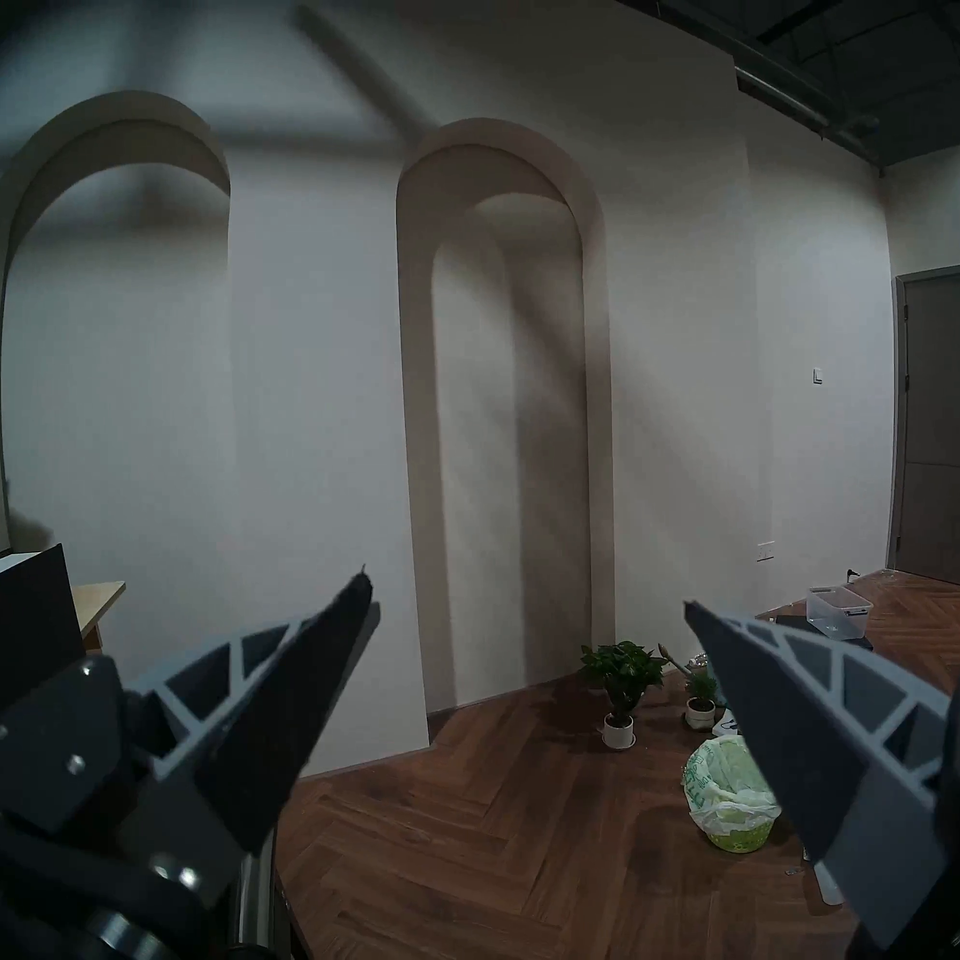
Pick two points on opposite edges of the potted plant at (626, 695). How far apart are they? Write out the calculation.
True span ≈ 35.1 cm
Opposite edges: (619, 641), (633, 743)
Span in pixels = √((633 - 619)² + (743 - 641)²) = 103 px
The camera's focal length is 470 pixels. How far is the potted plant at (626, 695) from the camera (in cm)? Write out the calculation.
Distance from the camera = focal length × true span / span in pixels = 470 × 35.1 / 103 = 160.2 cm
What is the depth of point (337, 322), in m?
1.36
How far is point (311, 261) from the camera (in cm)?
131.4
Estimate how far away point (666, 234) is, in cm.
186.7
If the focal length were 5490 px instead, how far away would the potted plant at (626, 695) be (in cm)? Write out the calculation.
Distance from the camera = focal length × true span / span in pixels = 5490 × 35.1 / 103 = 1870.9 cm
